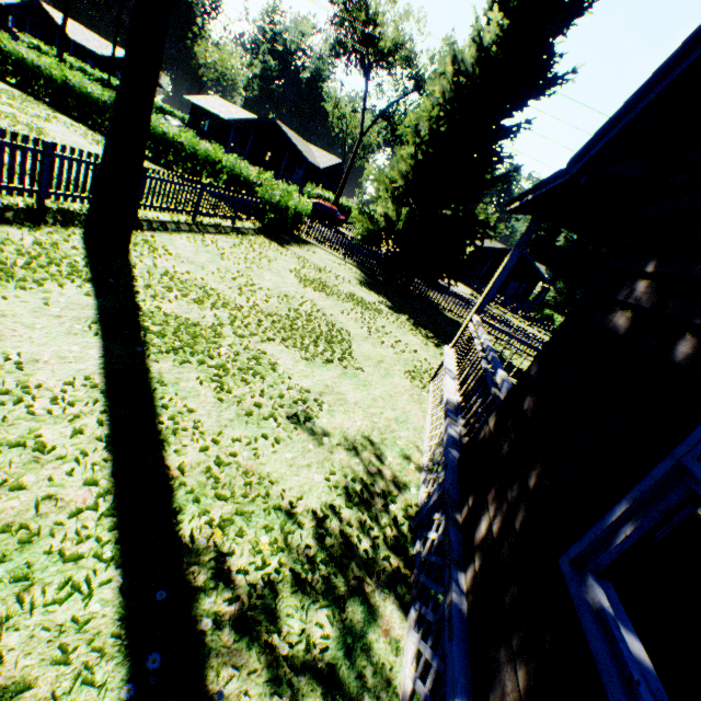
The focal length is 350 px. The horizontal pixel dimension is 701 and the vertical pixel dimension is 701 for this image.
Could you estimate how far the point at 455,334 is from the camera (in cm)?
1574

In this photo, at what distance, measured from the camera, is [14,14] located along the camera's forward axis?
159 ft

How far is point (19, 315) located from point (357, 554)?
201 inches

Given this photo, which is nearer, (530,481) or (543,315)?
(530,481)

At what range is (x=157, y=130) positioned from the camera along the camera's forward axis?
62.7 ft

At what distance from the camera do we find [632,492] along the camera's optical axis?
168cm

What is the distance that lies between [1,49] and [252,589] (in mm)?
32173

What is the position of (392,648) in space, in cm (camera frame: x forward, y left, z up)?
(306, -37, -260)

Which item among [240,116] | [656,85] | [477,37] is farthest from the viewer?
[240,116]

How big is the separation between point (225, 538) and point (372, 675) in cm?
165

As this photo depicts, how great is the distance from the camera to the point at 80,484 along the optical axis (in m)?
3.07

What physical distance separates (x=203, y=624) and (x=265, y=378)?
3549 millimetres

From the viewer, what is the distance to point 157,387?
4.51m

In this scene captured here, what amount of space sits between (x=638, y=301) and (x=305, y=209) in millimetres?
18367

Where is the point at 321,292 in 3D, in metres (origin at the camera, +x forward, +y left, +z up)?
(11.78, 0.98, 1.93)

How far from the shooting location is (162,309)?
624cm

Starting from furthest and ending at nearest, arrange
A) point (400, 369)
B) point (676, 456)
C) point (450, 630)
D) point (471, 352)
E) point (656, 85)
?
point (400, 369)
point (471, 352)
point (656, 85)
point (450, 630)
point (676, 456)

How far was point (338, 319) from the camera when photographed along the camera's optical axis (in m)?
10.2

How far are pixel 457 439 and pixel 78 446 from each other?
4.17 meters

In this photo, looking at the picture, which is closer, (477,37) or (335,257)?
(477,37)

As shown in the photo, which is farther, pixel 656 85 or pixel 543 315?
pixel 543 315

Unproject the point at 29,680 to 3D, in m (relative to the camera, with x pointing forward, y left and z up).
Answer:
(2.02, 1.85, -1.90)

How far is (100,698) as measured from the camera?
208 centimetres
